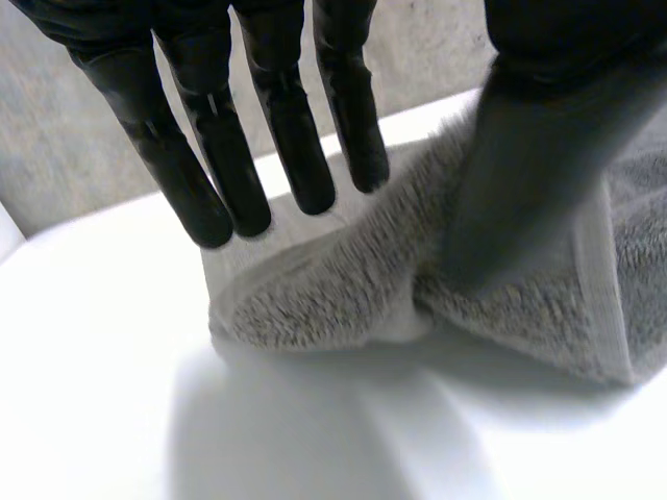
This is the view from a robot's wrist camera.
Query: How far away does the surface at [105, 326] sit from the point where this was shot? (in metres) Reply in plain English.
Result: The estimated depth of the surface at [105, 326] from the camera is 0.273 metres.
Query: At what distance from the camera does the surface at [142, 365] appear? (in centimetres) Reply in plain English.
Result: From the lens, the surface at [142, 365] is about 22.8 centimetres away.
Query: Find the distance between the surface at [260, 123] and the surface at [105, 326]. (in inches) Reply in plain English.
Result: The surface at [260, 123] and the surface at [105, 326] are 17.5 inches apart.
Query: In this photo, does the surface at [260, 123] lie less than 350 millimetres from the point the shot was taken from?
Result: No
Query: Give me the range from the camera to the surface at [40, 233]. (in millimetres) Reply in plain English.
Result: The z-distance from the camera to the surface at [40, 233] is 581 millimetres.
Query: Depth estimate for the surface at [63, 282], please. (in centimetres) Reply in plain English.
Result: From the viewpoint of this photo, the surface at [63, 282] is 36.4 centimetres away.
